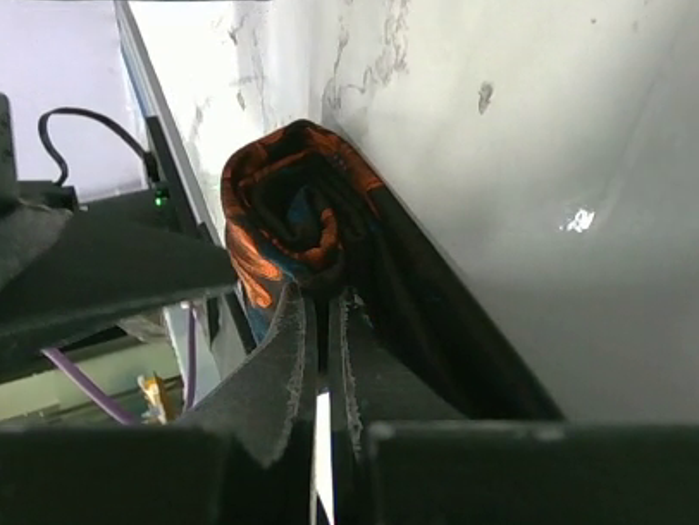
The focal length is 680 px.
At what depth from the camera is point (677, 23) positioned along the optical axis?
0.220ft

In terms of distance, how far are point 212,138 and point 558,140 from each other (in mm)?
266

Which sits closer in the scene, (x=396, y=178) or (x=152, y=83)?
(x=396, y=178)

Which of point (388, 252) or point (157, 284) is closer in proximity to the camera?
point (388, 252)

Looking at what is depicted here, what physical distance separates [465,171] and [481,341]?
0.097 ft

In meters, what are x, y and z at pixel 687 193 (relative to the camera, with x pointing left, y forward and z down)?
(-0.036, 0.072, -0.007)

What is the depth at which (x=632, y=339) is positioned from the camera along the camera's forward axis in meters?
0.087

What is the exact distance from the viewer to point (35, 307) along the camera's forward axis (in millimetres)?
176

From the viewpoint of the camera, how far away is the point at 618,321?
0.289 feet

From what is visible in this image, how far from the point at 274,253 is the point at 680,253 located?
0.291 ft

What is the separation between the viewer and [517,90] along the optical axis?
0.095m

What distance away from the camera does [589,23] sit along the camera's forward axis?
78 mm

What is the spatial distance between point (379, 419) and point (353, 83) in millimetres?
91

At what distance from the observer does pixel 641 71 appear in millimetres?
73

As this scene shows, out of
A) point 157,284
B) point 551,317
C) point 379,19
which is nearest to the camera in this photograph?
point 551,317

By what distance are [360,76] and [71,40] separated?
658 mm

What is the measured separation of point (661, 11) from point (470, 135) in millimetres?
43

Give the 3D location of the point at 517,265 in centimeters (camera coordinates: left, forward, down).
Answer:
(-2.6, 10.7, 0.0)

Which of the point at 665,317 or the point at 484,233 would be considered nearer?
the point at 665,317

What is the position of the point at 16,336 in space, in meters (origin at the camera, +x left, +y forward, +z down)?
(0.086, 0.172, 0.019)

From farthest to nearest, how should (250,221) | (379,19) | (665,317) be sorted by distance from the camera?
(250,221) > (379,19) > (665,317)

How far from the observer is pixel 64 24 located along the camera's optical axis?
681 mm

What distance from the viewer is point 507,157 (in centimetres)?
10.2
